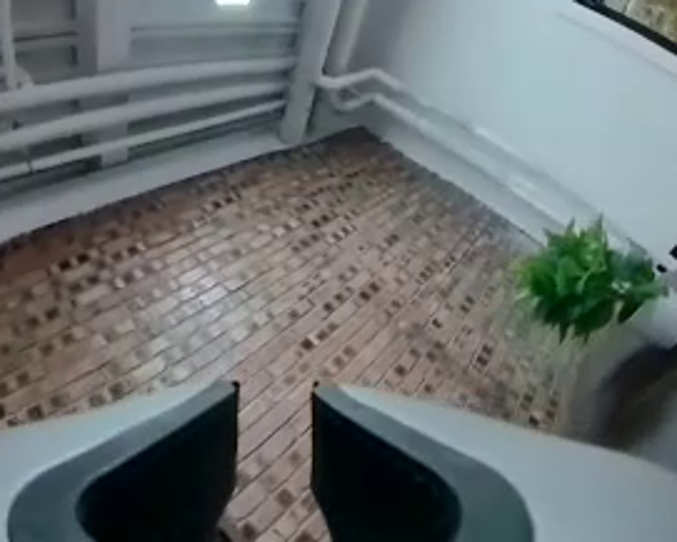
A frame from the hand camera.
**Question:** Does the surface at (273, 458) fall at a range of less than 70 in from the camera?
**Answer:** yep

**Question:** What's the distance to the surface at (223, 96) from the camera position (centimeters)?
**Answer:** 181.0 cm

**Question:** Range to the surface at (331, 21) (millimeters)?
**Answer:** 1903 mm

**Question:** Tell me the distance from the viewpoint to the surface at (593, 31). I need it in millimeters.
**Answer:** 1709 mm

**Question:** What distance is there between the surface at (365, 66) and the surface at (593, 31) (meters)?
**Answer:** 1.560 m

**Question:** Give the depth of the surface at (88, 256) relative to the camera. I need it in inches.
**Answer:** 52.1 in

